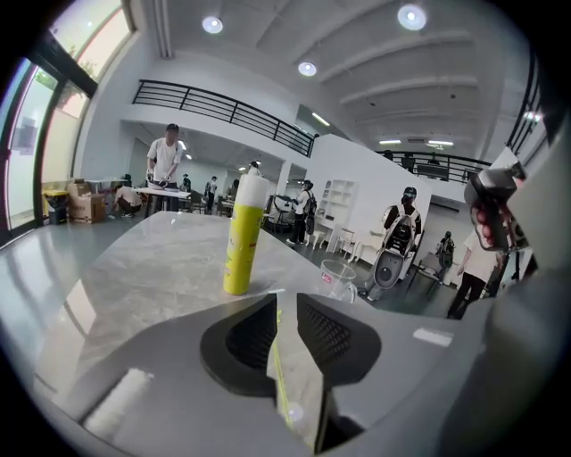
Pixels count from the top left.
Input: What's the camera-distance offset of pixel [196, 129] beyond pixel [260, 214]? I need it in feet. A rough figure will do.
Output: 8 feet
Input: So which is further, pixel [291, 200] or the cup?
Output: Pixel [291, 200]
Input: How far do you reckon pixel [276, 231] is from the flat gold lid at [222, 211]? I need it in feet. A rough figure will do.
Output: Flat gold lid not visible
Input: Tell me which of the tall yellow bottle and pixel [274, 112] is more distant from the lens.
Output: Pixel [274, 112]
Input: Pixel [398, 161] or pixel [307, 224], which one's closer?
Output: Pixel [307, 224]
